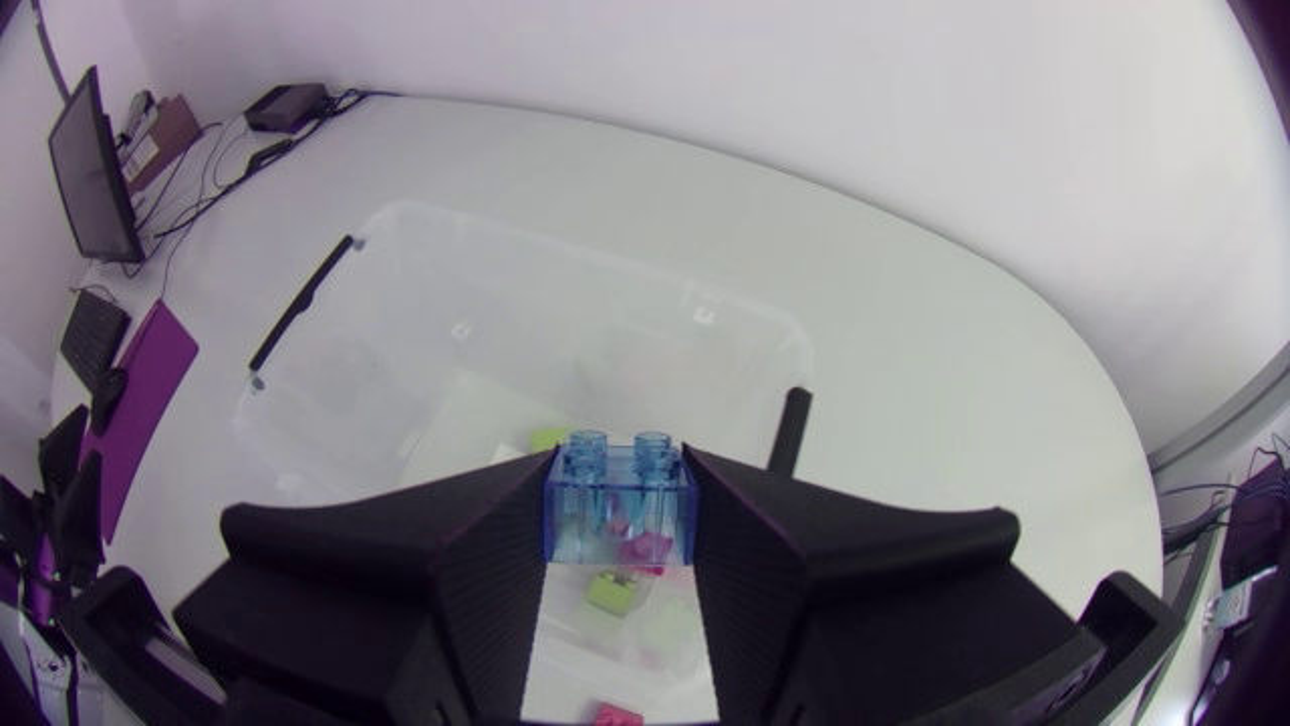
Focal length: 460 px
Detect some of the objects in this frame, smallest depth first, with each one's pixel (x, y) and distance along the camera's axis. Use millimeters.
1. lime green toy block: [611, 591], 277 mm
2. lime green toy block: [541, 440], 338 mm
3. clear plastic storage box: [436, 345], 359 mm

